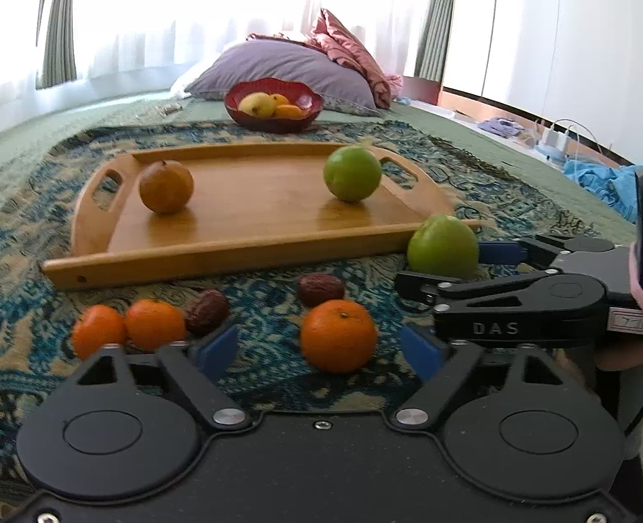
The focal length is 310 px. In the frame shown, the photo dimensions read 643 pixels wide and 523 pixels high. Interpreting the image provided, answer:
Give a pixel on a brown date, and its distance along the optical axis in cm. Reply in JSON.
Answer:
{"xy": [207, 311], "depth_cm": 16.6}

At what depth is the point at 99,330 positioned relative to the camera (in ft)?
0.417

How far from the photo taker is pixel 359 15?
54.06 inches

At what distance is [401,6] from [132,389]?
2.072m

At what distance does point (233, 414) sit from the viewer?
0.062 meters

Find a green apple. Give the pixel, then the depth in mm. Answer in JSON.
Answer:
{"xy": [352, 173], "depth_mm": 288}

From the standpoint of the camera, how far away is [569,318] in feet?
0.312

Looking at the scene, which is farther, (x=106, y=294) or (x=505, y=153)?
(x=505, y=153)

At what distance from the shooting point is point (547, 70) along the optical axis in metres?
0.865

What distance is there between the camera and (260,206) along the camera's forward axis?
28.9cm

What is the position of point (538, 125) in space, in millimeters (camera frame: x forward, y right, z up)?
(1013, 947, 582)

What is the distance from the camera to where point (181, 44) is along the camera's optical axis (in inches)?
48.01

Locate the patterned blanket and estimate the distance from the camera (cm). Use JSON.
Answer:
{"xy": [261, 364], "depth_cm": 15.7}

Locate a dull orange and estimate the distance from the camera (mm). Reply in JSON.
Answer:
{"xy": [166, 192], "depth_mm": 236}

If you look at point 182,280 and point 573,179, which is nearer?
point 182,280

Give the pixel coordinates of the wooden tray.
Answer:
(257, 237)

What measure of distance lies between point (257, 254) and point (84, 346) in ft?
0.421

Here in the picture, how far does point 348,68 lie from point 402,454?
1.173 metres

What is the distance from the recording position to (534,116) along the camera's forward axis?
1.022m

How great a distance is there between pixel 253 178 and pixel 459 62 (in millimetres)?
1671

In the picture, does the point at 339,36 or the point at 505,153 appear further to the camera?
the point at 339,36

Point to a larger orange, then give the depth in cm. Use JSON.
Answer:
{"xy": [338, 336], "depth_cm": 15.0}

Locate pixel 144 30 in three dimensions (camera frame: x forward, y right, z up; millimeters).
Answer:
(1098, -940, 1208)
